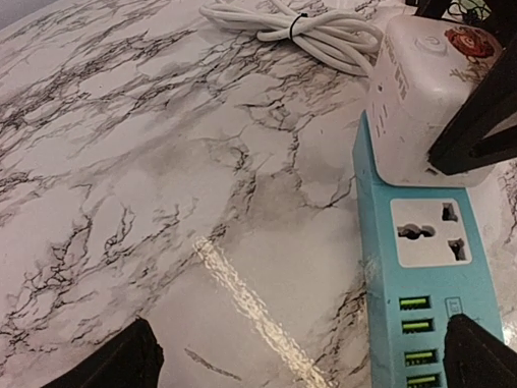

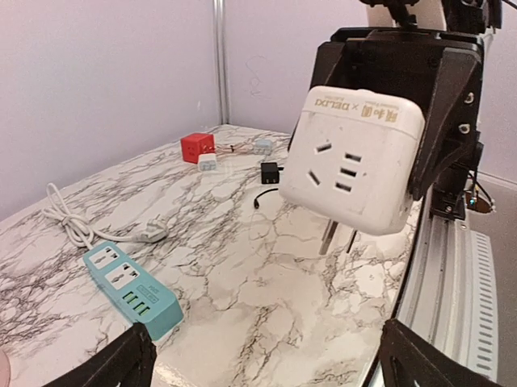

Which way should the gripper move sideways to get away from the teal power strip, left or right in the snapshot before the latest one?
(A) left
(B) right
A
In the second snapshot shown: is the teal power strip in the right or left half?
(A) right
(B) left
B
